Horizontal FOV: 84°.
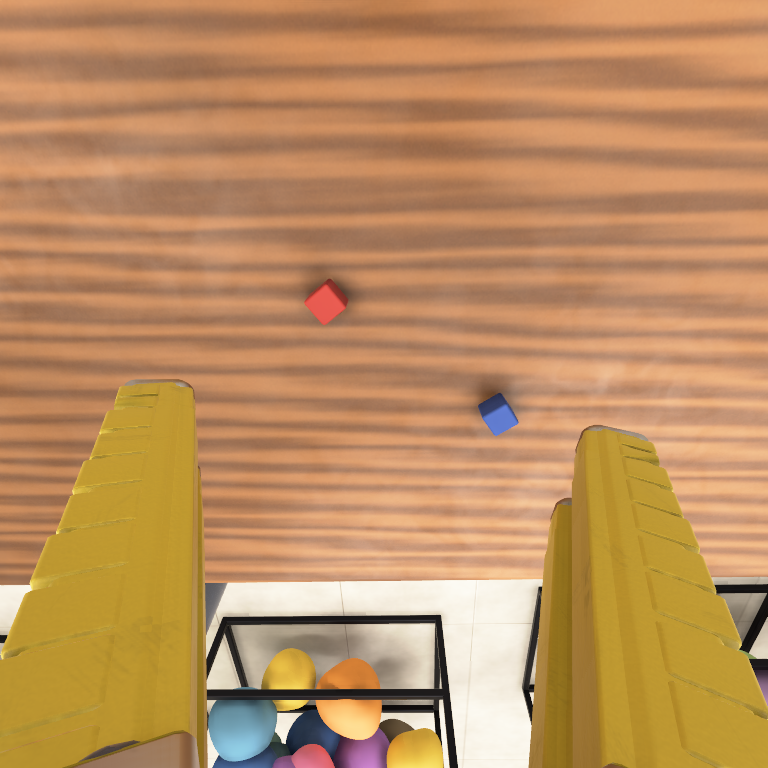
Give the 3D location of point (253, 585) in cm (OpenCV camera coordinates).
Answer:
(-48.6, 75.0, 157.2)

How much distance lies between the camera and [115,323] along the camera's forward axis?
1.070 ft

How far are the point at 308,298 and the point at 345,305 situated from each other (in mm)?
26

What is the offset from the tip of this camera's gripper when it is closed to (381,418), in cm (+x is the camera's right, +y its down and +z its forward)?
(-0.2, 0.4, 21.3)

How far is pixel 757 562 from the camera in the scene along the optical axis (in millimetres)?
420

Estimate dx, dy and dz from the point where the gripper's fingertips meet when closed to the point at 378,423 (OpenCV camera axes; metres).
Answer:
(-0.005, 0.009, 0.215)

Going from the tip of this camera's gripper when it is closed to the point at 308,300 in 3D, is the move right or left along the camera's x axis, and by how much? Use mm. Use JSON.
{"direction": "left", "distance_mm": 53}

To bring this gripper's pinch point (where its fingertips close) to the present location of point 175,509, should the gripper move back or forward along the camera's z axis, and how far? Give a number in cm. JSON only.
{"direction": "back", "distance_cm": 6.2}

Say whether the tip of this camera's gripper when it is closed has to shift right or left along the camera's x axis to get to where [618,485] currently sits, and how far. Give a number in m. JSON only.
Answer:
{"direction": "right", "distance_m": 0.058}

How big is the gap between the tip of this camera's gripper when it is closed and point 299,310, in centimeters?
20.2

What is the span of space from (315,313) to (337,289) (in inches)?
0.96

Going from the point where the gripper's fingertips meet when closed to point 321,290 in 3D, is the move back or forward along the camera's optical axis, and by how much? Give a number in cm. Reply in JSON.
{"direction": "forward", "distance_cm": 14.5}

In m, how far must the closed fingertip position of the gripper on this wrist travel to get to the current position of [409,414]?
0.212

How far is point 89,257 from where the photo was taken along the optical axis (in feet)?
1.001

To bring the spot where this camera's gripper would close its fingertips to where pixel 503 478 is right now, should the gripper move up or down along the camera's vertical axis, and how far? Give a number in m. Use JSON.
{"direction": "down", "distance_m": 0.060}

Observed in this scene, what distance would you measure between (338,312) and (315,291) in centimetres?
2.1

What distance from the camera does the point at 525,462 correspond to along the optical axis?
1.227 feet

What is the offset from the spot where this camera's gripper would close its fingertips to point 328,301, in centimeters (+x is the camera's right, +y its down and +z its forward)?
(-3.9, -8.2, 14.8)

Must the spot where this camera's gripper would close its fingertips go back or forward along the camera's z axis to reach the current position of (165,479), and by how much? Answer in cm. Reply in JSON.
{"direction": "back", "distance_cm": 5.6}

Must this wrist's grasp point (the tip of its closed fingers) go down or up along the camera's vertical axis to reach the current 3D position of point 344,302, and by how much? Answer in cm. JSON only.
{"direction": "up", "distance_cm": 8.3}
